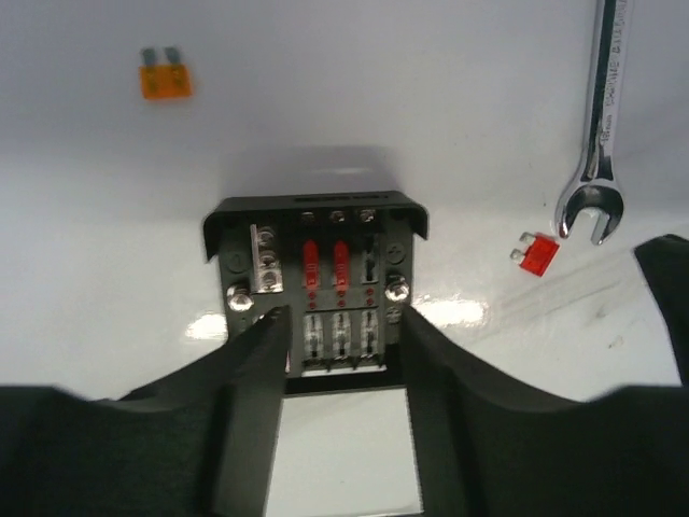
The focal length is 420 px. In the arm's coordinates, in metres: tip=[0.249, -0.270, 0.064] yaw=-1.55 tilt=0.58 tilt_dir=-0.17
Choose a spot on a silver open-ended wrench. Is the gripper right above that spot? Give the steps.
Silver open-ended wrench: pixel (592, 189)
Spot straight below the gripper: (320, 284)
Offset right in the picture ≈ 0.133 m
Offset up in the picture ≈ 0.034 m
Picture right, in the arm's axes = (cos(yaw), sin(yaw)) = (cos(-1.55), sin(-1.55)) = (0.021, -1.000)
Picture up, in the arm's axes = (-sin(yaw), cos(yaw)) = (1.000, 0.021)
Move = offset right * picture right + offset up * picture up = 0.133 * (0.021, -1.000) + 0.034 * (1.000, 0.021) = (0.037, -0.132) m
Target = tip + move = (0.249, -0.270) + (0.037, -0.132) = (0.286, -0.402) m
Distance to move = sqrt(0.037^2 + (-0.132)^2) = 0.137 m
Lined up (within 0.02 m)? 0.137 >= 0.02, so no
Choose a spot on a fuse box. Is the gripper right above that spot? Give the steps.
Fuse box: pixel (328, 255)
Spot straight below the gripper: (320, 284)
Offset right in the picture ≈ 0.004 m
Offset up in the picture ≈ 0.012 m
Picture right, in the arm's axes = (cos(yaw), sin(yaw)) = (cos(-1.55), sin(-1.55)) = (0.021, -1.000)
Picture up, in the arm's axes = (-sin(yaw), cos(yaw)) = (1.000, 0.021)
Move = offset right * picture right + offset up * picture up = 0.004 * (0.021, -1.000) + 0.012 * (1.000, 0.021) = (0.012, -0.004) m
Target = tip + move = (0.249, -0.270) + (0.012, -0.004) = (0.261, -0.274) m
Distance to move = sqrt(0.012^2 + (-0.004)^2) = 0.013 m
Lined up (within 0.02 m)? 0.013 < 0.02, so yes
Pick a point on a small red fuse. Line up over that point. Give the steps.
Small red fuse: pixel (542, 250)
Spot straight below the gripper: (320, 284)
Offset right in the picture ≈ 0.114 m
Offset up in the picture ≈ 0.003 m
Picture right, in the arm's axes = (cos(yaw), sin(yaw)) = (cos(-1.55), sin(-1.55)) = (0.021, -1.000)
Picture up, in the arm's axes = (-sin(yaw), cos(yaw)) = (1.000, 0.021)
Move = offset right * picture right + offset up * picture up = 0.114 * (0.021, -1.000) + 0.003 * (1.000, 0.021) = (0.005, -0.114) m
Target = tip + move = (0.249, -0.270) + (0.005, -0.114) = (0.254, -0.384) m
Distance to move = sqrt(0.005^2 + (-0.114)^2) = 0.114 m
Lined up already (within 0.02 m)? 0.114 >= 0.02, so no
